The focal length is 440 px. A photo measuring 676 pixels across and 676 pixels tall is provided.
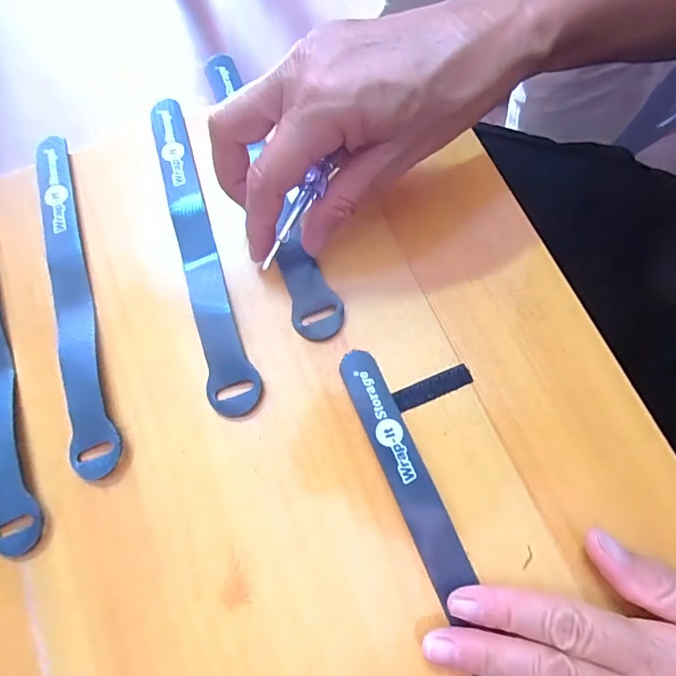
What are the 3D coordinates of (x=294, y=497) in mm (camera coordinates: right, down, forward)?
(-21, 75, 204)

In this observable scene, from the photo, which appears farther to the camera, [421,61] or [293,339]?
[293,339]

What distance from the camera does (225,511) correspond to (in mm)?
204

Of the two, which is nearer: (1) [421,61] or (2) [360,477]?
(1) [421,61]

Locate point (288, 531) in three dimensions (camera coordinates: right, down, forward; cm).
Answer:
(-2.3, 8.8, 20.0)

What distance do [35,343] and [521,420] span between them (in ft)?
0.81

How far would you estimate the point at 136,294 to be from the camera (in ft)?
0.77

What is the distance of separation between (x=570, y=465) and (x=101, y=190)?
0.959 ft

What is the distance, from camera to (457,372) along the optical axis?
8.78 inches

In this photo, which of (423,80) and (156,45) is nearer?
(423,80)

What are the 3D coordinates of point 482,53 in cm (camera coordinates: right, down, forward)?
(5.7, -11.2, 17.2)

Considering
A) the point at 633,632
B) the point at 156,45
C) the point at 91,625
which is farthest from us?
the point at 156,45

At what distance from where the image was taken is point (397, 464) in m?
0.21

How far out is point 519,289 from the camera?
0.776ft

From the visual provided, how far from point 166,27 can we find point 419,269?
44.25 inches

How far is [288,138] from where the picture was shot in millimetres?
180

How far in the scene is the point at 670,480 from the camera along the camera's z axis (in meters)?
0.21

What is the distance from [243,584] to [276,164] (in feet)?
0.60

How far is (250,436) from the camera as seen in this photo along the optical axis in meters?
0.21

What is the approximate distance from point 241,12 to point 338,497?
1.18 metres

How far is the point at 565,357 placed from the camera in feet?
0.74

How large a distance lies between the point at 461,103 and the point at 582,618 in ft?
0.70

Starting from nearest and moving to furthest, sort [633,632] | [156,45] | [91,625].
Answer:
[633,632], [91,625], [156,45]
